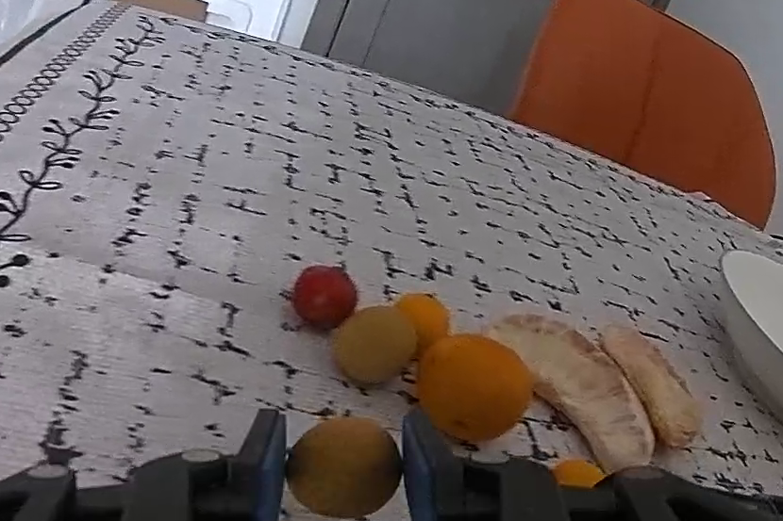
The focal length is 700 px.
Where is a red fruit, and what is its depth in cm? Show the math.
Position in the image: (324, 295)
Endpoints: (298, 319), (347, 273)
Size in pixels = √((347 - 298)² + (319 - 273)²) = 67 px
Actual size ≈ 2.4 cm
Depth = focal length × actual size / size in pixels = 700 × 2.4 / 67 = 25.1 cm
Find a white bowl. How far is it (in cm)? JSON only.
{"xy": [780, 356], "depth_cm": 30.5}
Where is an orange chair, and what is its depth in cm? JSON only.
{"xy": [646, 91], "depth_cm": 89.0}
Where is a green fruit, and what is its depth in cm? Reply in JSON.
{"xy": [375, 343], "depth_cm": 23.4}
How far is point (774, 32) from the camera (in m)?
1.294
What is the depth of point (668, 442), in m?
0.253
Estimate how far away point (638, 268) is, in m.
0.414
